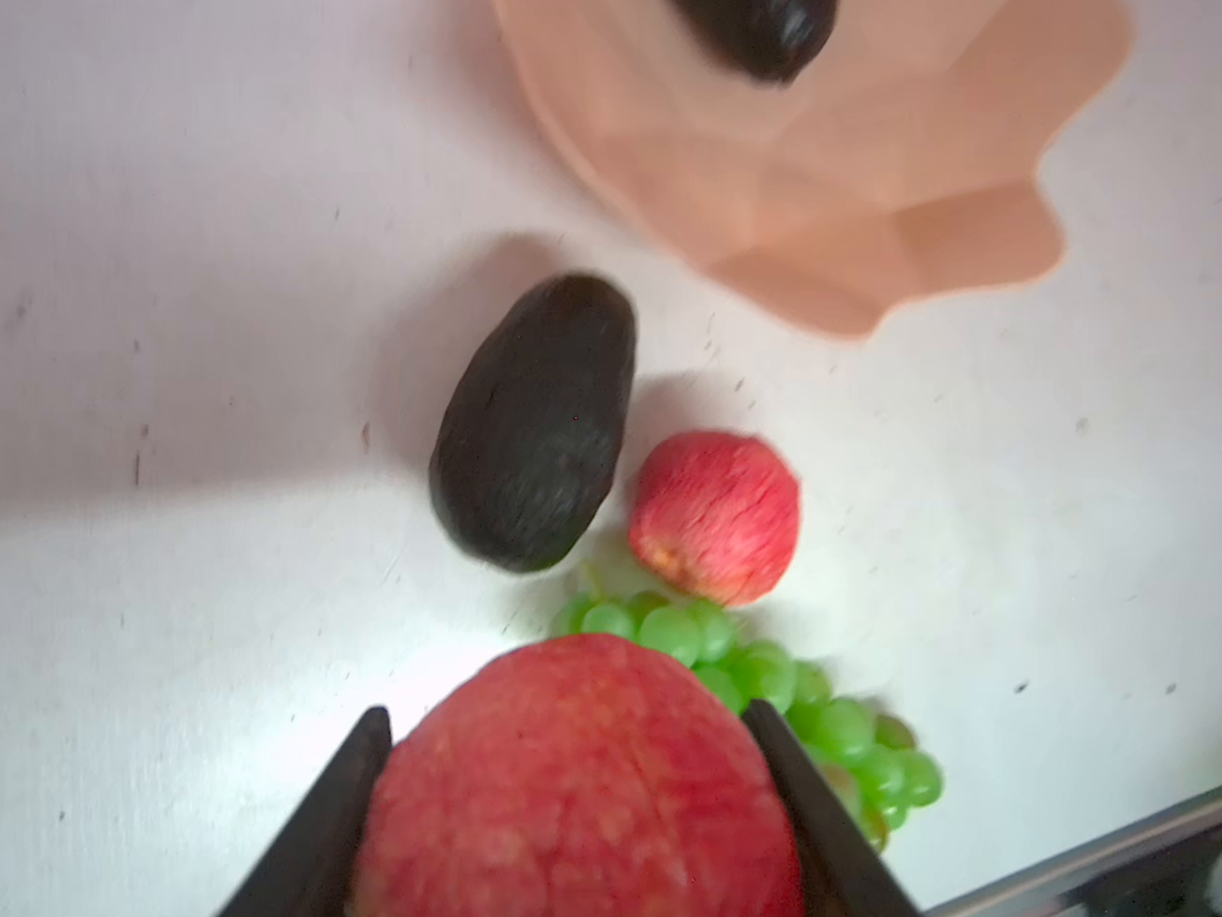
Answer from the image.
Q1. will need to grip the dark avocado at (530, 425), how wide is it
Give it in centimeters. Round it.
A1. I'd put it at 5 centimeters.

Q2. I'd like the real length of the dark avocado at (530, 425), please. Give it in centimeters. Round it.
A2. I'd say 9 centimeters.

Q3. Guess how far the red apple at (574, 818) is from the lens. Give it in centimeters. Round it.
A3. 6 centimeters, roughly.

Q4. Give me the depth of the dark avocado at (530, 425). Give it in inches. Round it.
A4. Its depth is about 7 inches.

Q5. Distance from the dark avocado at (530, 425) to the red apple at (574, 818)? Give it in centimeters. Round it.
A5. It's about 12 centimeters.

